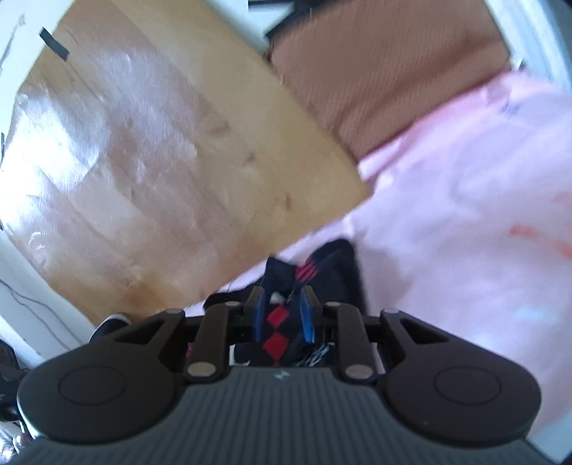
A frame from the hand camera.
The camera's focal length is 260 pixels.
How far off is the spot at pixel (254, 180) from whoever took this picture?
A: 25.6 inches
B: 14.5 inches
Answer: B
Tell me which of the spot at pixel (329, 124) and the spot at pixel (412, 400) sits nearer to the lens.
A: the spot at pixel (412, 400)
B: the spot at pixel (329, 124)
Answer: A
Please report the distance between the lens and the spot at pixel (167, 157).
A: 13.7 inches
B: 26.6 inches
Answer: A
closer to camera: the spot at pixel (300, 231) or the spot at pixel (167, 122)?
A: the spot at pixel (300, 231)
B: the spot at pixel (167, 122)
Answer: B
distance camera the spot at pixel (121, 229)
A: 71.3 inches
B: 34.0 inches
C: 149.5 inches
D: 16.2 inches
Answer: D
